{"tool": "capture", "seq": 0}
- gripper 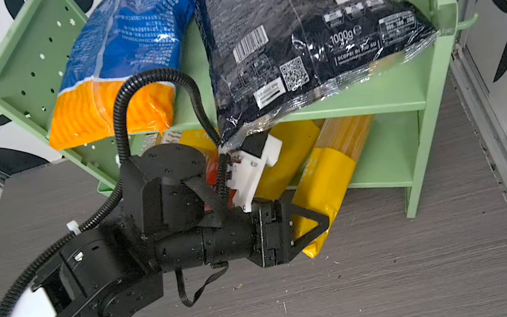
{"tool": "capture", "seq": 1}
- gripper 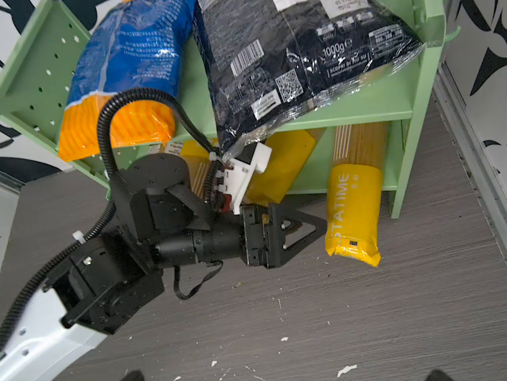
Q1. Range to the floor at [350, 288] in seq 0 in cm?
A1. 49.4

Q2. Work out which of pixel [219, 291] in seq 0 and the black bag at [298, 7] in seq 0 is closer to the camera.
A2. black bag at [298, 7] in seq 0

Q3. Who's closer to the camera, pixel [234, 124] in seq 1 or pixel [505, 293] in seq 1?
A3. pixel [234, 124] in seq 1

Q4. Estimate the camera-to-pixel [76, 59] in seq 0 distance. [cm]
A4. 46.8

